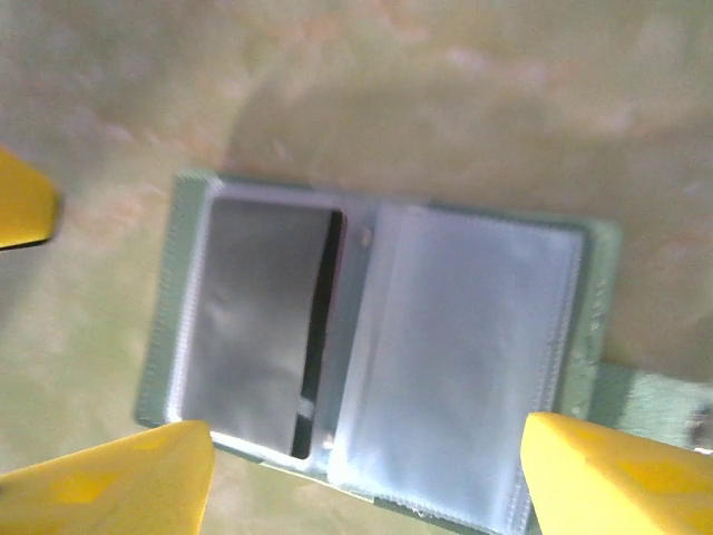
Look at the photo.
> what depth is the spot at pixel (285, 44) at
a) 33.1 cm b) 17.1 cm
b
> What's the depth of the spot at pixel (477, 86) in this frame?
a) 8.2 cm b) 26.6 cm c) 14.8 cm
c
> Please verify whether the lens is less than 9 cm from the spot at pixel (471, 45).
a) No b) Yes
a
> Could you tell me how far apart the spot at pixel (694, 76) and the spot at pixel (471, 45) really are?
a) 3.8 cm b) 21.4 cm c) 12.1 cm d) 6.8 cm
d
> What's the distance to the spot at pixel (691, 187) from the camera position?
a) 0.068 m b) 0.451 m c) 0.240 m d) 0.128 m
d
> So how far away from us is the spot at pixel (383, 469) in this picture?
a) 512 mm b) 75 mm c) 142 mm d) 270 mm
c
